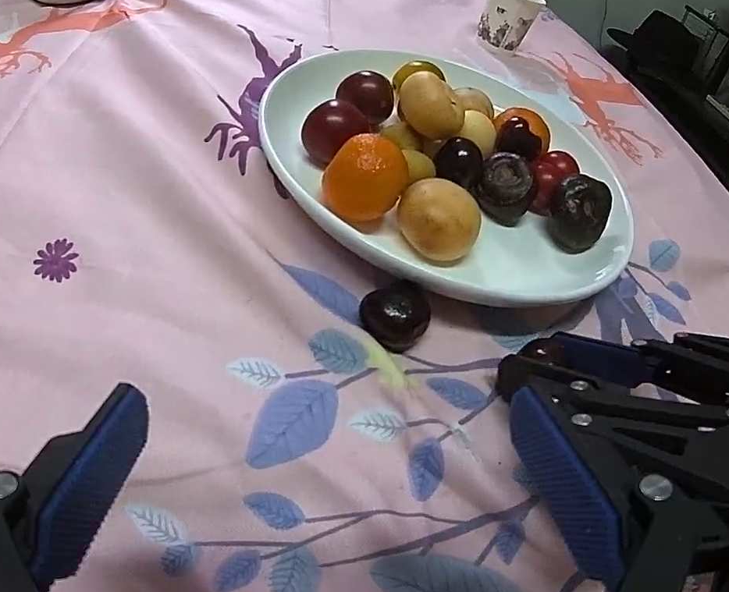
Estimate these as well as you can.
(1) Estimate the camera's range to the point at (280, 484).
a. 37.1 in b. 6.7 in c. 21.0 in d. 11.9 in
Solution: b
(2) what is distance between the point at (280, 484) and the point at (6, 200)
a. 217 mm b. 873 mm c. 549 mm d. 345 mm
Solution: a
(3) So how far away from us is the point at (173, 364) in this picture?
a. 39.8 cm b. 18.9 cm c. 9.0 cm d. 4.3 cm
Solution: b
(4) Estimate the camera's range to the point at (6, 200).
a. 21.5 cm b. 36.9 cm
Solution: a
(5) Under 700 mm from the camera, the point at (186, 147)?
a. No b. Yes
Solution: b
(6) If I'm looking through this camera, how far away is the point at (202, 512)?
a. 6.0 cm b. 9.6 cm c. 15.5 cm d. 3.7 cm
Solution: c
